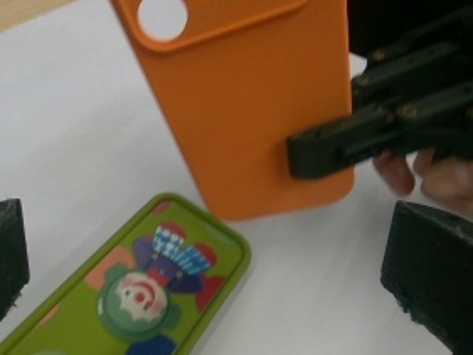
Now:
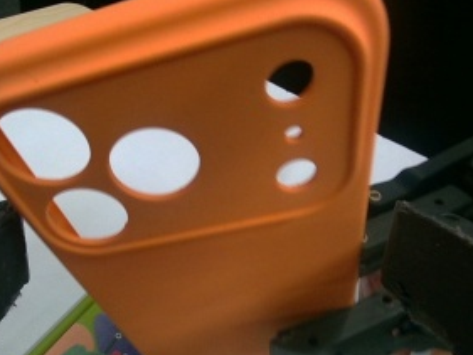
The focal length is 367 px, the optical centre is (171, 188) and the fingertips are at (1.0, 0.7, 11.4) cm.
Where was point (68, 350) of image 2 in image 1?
[112, 267]
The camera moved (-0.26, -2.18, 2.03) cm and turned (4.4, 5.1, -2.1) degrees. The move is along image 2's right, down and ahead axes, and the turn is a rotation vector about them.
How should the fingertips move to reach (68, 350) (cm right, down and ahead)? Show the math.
In image 1: (112, 267)
Lens distortion: small
Without the rotation = (112, 267) rotated by (-4.4, -5.1, 2.1) degrees = (73, 296)
Parallax in y = 296 − 350 = -54 px
Pixels from centre = 296 − 188 = 108 px
Depth = (focal length × move down − pixels from centre × move ahead) / parallax = (367 × (-2.18) − 108 × 2.03) / (-54) = (-800.06 − 219.24) / (-54) = -1019.3 / (-54) = 18.9 cm
Right of the camera = (x − centre x) × depth / focal length = (68 − 171) × 18.9 / 367 = -5.3 cm
Down from the camera = (y − centre y) × depth / focal length = (350 − 188) × 18.9 / 367 = 8.3 cm
From the fingertips = (right, down, depth) − fingertips = (-5.3, 8.3, 18.9) − (1.0, 0.7, 11.4) = (-6.3, 7.6, 7.5) cm
If I closed now, would that point be between the fingertips? no
